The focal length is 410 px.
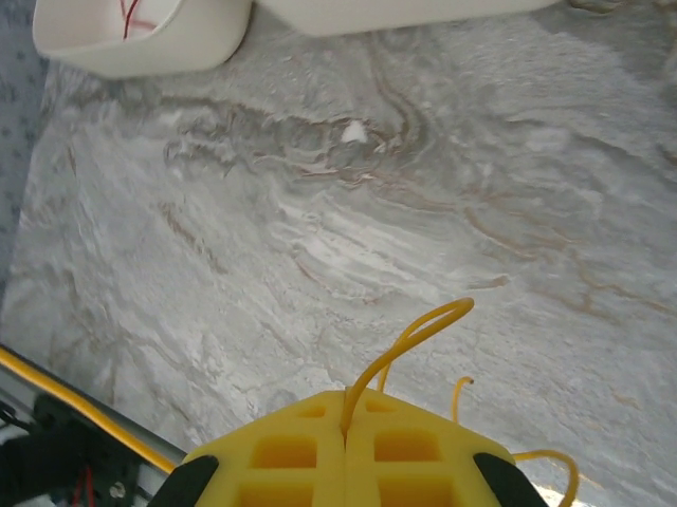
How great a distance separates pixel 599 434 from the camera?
0.216 metres

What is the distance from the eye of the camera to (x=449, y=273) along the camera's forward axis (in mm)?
265

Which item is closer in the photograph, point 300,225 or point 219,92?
point 300,225

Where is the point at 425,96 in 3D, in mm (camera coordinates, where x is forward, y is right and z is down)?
(285, 59, -109)

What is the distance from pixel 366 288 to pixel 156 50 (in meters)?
0.275

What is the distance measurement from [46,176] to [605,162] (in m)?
0.634

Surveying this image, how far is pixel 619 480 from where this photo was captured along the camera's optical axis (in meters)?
0.210

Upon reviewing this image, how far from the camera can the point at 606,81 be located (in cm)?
23.1

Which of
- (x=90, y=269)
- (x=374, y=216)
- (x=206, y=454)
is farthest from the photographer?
(x=90, y=269)

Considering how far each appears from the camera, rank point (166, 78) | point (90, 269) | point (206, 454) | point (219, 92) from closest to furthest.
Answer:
1. point (206, 454)
2. point (219, 92)
3. point (166, 78)
4. point (90, 269)

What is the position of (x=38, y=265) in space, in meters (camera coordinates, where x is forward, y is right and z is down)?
(0.536, -0.395, 0.015)

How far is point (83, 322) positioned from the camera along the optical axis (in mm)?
470

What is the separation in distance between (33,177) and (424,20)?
567mm

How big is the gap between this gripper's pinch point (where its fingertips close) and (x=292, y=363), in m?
0.233

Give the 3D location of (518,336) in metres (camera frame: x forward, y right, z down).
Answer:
(0.240, 0.105, 0.048)

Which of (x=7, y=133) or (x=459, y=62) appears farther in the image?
(x=7, y=133)

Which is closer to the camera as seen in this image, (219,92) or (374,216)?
(374,216)

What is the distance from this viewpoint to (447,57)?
0.919 ft

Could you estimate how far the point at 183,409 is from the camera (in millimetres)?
374

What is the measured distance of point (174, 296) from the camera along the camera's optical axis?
0.395 metres

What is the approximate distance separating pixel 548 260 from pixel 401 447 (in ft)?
0.655

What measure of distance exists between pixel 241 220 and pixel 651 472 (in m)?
0.319

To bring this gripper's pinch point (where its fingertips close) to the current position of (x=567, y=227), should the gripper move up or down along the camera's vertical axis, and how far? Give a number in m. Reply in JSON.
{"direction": "up", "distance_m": 0.050}

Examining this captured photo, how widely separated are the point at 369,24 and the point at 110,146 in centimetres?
34.6

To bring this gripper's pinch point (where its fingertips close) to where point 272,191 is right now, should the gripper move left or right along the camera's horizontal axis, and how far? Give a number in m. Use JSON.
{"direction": "left", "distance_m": 0.058}

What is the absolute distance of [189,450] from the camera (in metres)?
0.364

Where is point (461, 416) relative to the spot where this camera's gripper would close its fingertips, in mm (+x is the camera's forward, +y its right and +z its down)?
(158, 73, 64)
